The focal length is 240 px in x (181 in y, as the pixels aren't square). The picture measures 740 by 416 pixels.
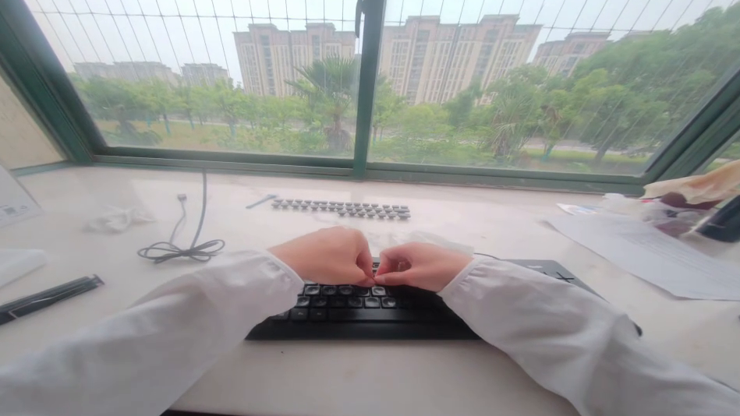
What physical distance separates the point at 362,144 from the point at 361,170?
10.6 centimetres

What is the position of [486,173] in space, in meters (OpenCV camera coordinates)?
(0.382, -0.145, 0.850)

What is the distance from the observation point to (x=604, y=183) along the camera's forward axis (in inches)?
32.78

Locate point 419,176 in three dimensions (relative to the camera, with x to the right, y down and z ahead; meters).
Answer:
(0.163, -0.135, 0.843)

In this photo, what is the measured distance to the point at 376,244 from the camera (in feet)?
1.340

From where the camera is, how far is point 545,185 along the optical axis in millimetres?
846

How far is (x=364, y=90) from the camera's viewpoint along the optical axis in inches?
26.46

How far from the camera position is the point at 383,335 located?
0.221 metres

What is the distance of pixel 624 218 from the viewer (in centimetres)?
60.3

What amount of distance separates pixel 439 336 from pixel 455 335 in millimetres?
17

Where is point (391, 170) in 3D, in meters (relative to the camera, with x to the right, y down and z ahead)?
(0.067, -0.159, 0.821)

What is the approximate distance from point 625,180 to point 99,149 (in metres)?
1.735

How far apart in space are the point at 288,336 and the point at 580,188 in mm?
1011

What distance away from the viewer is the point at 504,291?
19.8 centimetres

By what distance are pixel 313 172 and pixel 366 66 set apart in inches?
15.02

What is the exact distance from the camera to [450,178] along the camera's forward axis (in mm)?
848

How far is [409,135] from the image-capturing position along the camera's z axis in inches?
244.49
